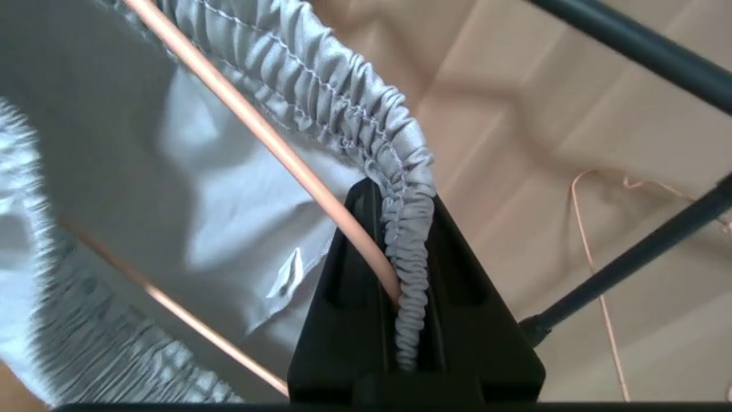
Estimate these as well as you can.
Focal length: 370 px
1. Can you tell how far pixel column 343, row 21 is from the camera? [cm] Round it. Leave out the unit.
54
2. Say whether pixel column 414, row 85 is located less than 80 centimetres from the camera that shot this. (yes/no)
Yes.
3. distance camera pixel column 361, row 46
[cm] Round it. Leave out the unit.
55
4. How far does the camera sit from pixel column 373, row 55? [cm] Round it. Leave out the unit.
55
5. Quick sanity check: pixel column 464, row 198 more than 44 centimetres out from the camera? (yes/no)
Yes.
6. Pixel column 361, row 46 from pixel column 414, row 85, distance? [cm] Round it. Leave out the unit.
10
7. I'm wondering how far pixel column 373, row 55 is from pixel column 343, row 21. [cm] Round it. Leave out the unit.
6
